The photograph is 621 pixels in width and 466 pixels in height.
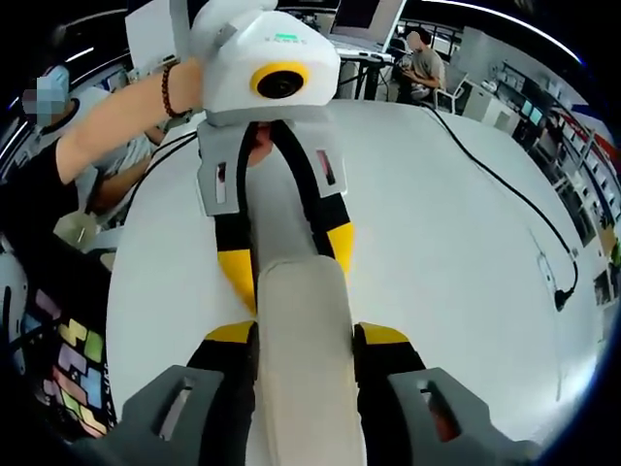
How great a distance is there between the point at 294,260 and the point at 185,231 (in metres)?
0.127

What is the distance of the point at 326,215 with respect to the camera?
0.137 m

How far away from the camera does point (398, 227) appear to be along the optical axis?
0.187 metres

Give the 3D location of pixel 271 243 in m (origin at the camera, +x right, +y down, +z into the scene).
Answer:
(-0.032, 0.010, 0.176)

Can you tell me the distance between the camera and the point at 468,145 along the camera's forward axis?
0.310 m

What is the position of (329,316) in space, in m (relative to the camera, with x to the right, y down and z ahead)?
(0.012, 0.048, 0.110)

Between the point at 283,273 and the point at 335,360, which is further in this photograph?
the point at 283,273

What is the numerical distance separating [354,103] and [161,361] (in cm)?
50.2

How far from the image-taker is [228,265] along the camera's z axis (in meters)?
0.118

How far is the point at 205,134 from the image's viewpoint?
10.9 centimetres

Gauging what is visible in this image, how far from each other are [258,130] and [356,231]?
121 millimetres

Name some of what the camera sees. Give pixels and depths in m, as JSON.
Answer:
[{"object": "case", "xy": [303, 359], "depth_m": 0.095}]

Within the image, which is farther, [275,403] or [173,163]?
[173,163]

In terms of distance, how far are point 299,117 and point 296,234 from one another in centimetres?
9.8

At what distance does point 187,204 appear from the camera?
0.201m

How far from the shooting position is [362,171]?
9.10 inches

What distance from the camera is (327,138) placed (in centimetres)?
13.5
